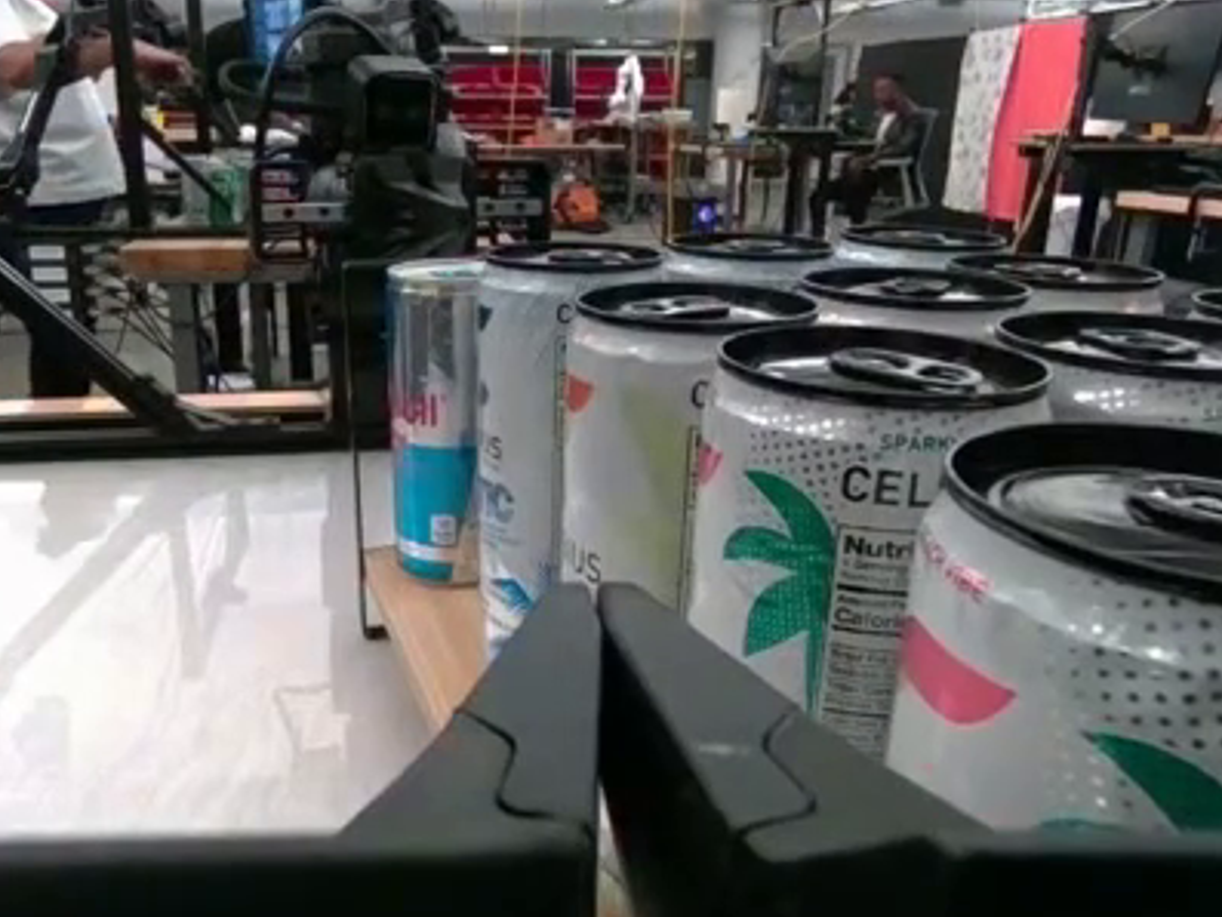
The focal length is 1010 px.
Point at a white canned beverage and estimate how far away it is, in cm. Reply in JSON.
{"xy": [848, 404], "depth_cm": 15.2}
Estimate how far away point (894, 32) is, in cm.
513.9
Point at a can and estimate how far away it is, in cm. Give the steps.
Position in the image: (429, 284)
Edge pixels: (435, 260), (435, 580)
Apparent size = 580 − 260 = 320 px
Actual size ≈ 13.5 cm
Depth = focal length × actual size / apparent size = 1010 × 13.5 / 320 = 42.6 cm
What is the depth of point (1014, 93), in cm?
491.5
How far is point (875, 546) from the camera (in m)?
0.15
